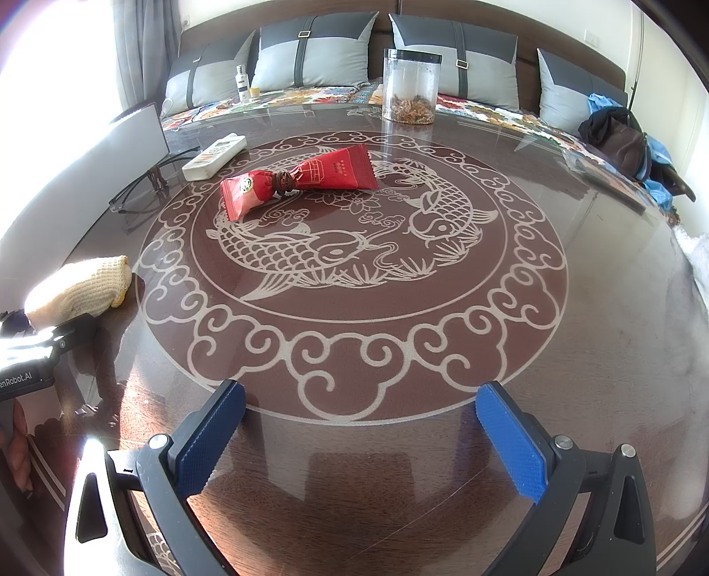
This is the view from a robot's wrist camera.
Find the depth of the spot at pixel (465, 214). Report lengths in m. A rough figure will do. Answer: Approximately 0.19m
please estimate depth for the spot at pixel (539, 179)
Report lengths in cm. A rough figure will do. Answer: Approximately 25cm
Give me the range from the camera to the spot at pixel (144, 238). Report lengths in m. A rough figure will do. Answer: Approximately 0.18m
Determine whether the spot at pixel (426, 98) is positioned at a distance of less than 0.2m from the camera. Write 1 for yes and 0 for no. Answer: 0
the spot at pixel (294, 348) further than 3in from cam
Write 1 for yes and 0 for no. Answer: 1
